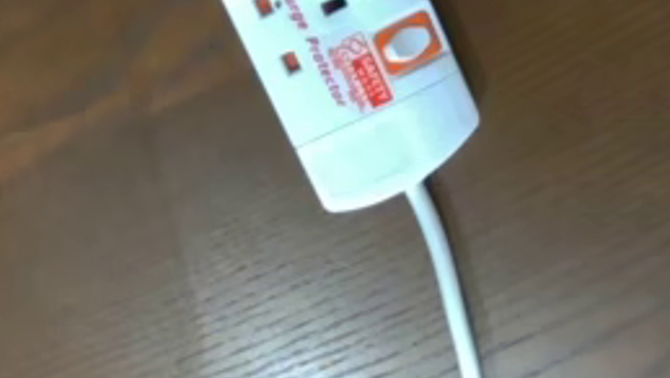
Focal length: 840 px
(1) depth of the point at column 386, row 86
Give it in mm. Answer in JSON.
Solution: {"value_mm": 304}
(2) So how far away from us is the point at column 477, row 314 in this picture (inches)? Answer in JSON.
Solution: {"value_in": 13.8}
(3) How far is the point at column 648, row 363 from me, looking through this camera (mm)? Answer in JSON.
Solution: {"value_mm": 350}
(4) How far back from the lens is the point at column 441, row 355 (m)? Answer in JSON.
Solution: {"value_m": 0.355}
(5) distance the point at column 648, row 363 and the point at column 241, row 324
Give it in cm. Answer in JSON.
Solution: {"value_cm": 16.6}
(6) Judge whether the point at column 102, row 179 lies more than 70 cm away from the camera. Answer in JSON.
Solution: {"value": false}
